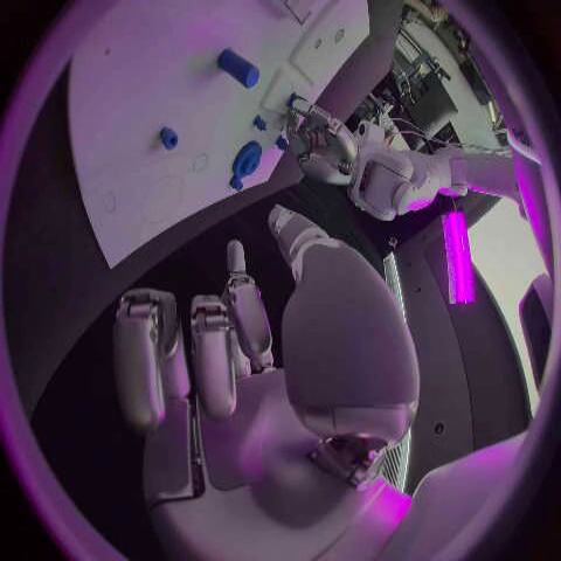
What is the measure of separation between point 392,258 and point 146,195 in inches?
116.04

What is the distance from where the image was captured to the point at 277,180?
0.495 meters

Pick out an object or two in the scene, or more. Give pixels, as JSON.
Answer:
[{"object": "board", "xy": [130, 106]}]

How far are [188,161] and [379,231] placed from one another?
9.313 feet

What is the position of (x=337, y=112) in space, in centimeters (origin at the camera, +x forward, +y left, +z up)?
(37.0, -19.3, 42.7)

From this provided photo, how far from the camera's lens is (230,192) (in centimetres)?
29.3

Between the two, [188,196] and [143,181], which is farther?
[188,196]

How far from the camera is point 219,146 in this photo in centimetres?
17.4

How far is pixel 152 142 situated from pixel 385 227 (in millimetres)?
2936

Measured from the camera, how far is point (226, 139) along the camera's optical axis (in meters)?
0.173

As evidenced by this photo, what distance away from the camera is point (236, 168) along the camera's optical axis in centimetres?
23.2

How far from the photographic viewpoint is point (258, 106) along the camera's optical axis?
16.6cm

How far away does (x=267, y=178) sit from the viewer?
392mm

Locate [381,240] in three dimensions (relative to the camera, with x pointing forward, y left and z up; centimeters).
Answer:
(228.1, -177.8, 54.5)

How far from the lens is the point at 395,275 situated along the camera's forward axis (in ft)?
6.606

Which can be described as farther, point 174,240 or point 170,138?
point 174,240

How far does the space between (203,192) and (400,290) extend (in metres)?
2.453

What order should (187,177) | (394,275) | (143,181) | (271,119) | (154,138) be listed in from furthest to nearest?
(394,275), (271,119), (187,177), (143,181), (154,138)
